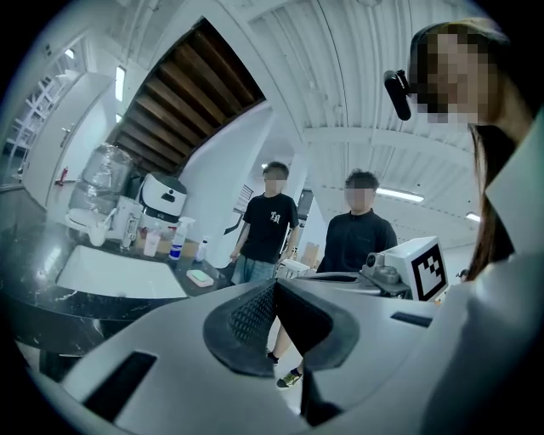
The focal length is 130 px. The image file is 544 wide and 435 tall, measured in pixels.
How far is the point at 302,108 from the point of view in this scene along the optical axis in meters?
1.469

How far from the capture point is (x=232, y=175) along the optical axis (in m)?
1.320

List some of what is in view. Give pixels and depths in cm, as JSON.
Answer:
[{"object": "soap", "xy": [200, 278], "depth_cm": 51.9}]

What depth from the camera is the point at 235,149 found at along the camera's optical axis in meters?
1.470

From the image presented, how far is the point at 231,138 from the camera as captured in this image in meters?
1.645

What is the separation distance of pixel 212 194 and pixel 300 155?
158.9 centimetres

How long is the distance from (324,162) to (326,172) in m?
0.362

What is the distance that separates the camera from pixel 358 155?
188.3 cm

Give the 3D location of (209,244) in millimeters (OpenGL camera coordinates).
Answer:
(-622, -272, -1162)

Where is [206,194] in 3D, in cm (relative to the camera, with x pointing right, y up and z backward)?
(-82.1, 27.4, -145.2)

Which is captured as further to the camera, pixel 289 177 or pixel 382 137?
pixel 289 177

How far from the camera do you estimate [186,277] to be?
49.1 centimetres

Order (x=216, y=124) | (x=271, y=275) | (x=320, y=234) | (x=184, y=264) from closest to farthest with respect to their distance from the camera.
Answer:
(x=184, y=264)
(x=271, y=275)
(x=216, y=124)
(x=320, y=234)

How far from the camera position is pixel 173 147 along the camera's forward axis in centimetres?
164.7

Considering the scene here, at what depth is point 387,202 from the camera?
2.680m

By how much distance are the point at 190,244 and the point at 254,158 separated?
1103 mm

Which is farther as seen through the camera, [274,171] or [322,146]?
[322,146]

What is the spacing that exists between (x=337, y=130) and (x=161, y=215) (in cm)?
255.9
